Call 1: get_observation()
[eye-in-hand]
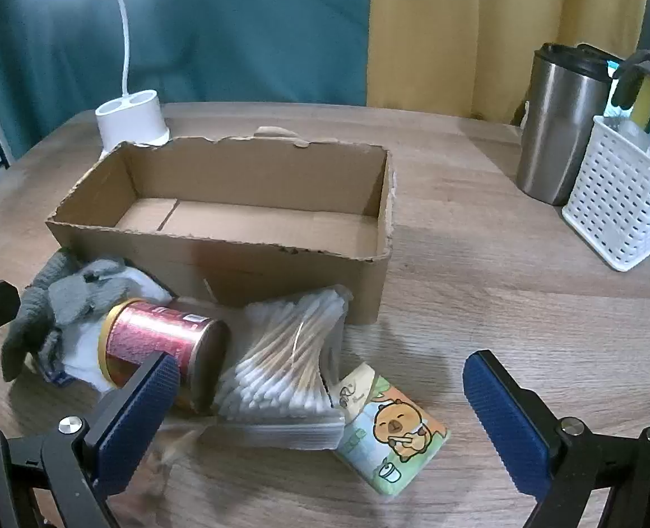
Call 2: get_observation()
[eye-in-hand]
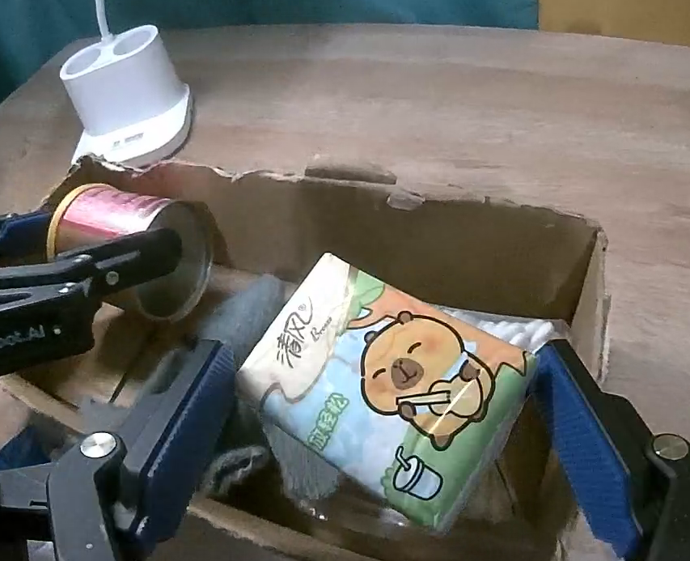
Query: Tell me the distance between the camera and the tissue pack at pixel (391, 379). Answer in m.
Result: Around 0.112 m
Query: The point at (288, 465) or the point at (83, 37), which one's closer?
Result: The point at (288, 465)
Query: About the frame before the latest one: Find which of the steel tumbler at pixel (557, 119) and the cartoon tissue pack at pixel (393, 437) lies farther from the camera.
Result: The steel tumbler
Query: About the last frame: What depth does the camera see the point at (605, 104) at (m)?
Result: Around 0.287 m
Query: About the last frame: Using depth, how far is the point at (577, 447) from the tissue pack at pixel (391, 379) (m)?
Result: Around 0.044 m
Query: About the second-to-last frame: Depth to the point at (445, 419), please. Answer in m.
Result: Around 0.178 m
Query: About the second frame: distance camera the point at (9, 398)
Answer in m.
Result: Around 0.242 m
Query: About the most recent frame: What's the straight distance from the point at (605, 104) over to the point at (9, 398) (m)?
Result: Around 0.422 m
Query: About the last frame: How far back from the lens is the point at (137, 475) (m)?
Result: Around 0.074 m
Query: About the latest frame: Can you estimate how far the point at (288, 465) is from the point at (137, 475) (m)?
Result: Around 0.095 m
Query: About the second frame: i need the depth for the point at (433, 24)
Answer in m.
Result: Around 0.395 m
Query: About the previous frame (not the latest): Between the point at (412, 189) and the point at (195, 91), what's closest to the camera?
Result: The point at (412, 189)
